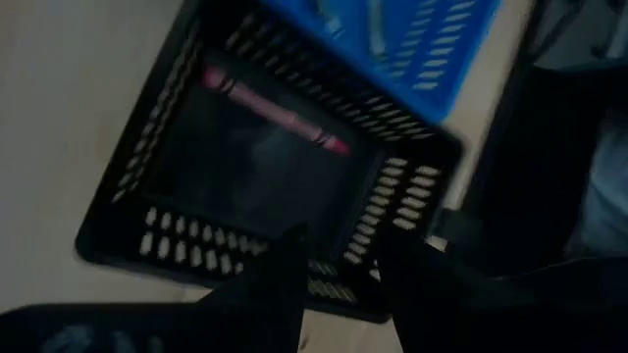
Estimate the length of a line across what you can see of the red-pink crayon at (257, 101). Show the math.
True size ≈ 9.4 cm
Endpoints: (205, 73), (348, 149)
Apparent size = √((348 - 205)² + (149 - 73)²) = 162 px
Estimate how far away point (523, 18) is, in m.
0.254
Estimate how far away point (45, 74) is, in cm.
13.2
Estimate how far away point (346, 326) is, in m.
0.242
